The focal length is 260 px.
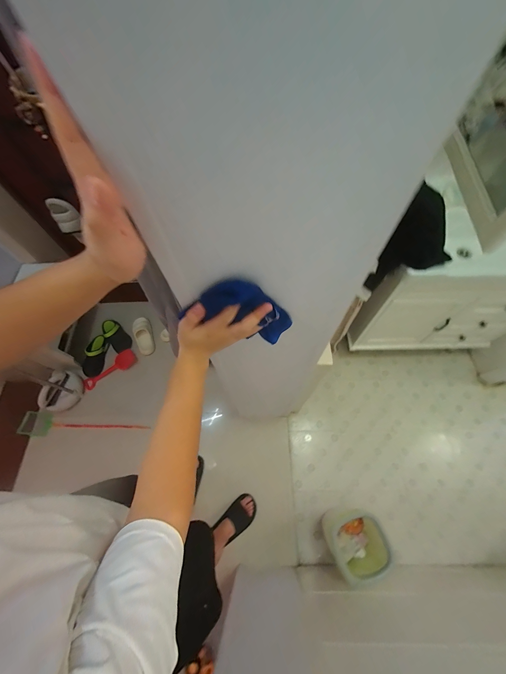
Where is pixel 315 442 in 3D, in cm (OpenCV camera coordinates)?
(34.2, 58.1, 141.2)

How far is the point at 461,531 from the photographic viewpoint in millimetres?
1197

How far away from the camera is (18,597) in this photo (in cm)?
20.4

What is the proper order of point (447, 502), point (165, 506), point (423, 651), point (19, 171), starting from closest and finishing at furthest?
point (165, 506)
point (423, 651)
point (19, 171)
point (447, 502)

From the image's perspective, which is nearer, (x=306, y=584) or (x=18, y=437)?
(x=306, y=584)

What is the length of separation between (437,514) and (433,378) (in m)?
0.699

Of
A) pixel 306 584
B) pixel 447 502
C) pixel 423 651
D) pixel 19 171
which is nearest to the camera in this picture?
pixel 423 651

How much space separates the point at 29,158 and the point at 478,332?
220.6cm

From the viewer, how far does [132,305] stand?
1.720 meters

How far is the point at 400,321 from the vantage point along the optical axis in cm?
123.5

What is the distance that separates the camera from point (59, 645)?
189 millimetres

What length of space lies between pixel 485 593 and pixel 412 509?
0.343m

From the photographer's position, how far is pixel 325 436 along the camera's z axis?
4.622 ft

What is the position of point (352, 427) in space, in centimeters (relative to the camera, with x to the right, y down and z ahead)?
(59.3, 54.0, 152.6)

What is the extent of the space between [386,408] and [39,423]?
1920mm

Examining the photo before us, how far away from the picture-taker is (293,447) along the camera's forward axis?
1434mm

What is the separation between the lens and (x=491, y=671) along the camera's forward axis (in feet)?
2.011

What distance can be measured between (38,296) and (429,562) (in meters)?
1.680

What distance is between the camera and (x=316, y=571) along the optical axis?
107.2cm

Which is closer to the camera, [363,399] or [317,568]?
[317,568]

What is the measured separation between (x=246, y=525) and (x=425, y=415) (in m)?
1.134

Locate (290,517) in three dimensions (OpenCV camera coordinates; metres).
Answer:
(0.176, 0.859, 1.218)

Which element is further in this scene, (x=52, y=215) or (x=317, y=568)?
(x=52, y=215)
